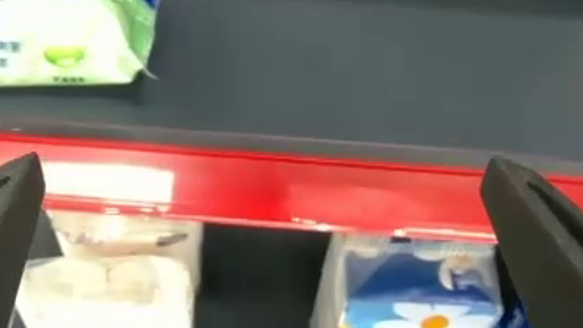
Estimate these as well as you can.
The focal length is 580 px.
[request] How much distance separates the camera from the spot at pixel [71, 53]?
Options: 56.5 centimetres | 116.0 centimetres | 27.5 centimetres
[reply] 27.5 centimetres
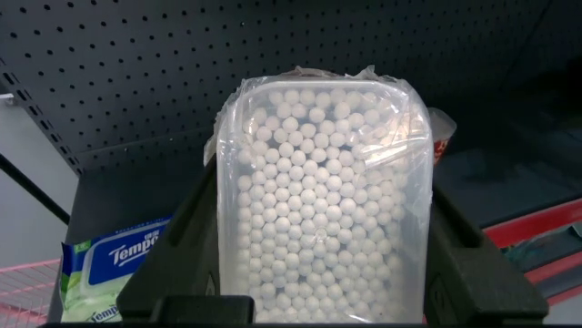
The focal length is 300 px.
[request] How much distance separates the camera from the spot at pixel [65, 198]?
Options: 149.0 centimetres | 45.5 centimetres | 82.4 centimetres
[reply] 149.0 centimetres
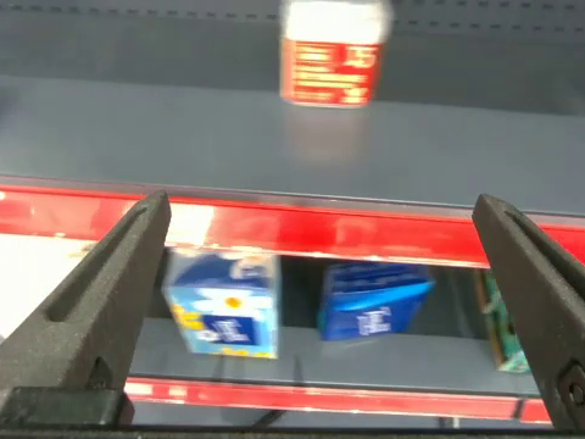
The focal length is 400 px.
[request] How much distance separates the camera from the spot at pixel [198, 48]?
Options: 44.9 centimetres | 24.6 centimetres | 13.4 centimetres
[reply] 44.9 centimetres
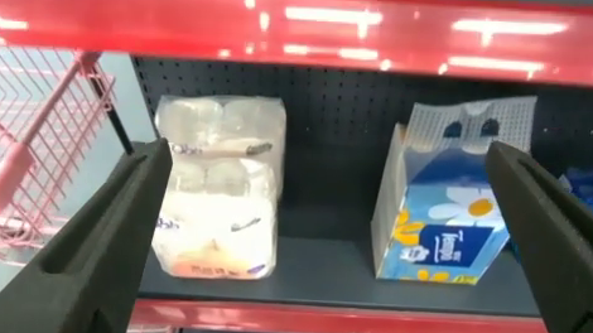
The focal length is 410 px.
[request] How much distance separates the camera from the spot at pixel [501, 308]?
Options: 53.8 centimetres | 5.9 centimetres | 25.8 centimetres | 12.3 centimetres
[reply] 53.8 centimetres
